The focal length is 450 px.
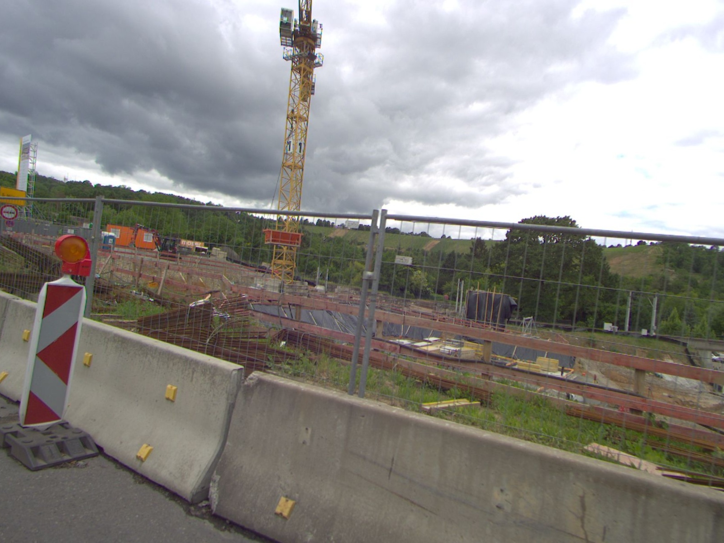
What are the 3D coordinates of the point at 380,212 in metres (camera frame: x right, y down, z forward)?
(0.13, -0.40, 3.17)

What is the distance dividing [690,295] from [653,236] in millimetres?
359

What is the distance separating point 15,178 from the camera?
3910 cm

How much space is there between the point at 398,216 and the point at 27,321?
4015mm

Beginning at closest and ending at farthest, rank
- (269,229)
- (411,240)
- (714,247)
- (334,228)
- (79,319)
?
(714,247) → (411,240) → (334,228) → (79,319) → (269,229)

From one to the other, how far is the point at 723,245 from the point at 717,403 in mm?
65320

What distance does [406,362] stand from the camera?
7.54 metres

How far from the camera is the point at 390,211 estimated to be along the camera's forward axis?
2994 millimetres

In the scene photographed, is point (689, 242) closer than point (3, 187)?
Yes

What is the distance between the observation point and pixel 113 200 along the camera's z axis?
4.82m

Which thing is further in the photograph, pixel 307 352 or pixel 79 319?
pixel 307 352

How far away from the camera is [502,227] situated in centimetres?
277

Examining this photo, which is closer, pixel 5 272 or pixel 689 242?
pixel 689 242

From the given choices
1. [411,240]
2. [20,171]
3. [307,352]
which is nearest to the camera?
[411,240]

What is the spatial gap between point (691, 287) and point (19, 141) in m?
49.2

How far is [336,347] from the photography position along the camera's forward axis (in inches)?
329

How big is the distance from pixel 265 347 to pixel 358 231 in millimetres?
4670

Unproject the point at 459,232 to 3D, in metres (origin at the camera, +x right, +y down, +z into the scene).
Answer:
(0.64, -0.24, 2.89)

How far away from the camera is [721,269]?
238cm

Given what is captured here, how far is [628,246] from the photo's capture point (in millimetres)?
2504

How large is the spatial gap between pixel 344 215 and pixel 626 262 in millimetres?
1845

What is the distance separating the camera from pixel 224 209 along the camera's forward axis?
13.1 feet

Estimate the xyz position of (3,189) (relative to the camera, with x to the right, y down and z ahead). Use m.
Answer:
(-13.73, -3.01, 17.44)
